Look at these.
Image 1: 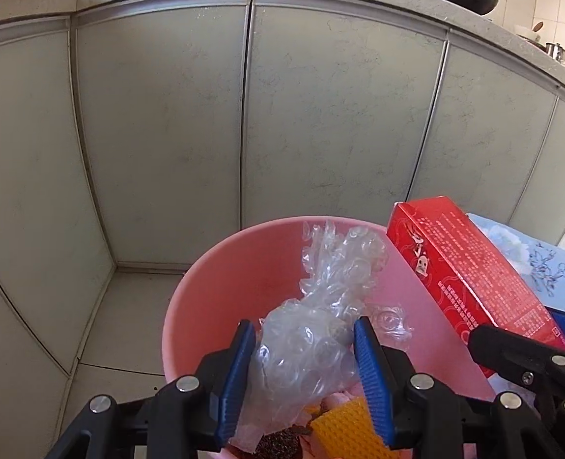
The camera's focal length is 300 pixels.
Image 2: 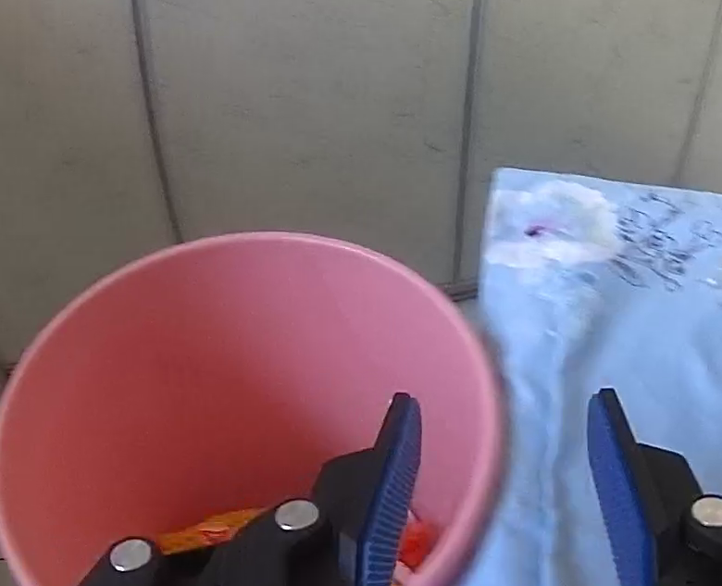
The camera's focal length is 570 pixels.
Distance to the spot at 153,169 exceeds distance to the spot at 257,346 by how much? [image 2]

0.336 meters

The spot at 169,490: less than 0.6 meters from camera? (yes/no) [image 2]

yes

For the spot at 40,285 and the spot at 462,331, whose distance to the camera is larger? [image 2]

the spot at 40,285

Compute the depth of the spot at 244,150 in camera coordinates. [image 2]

0.678 meters

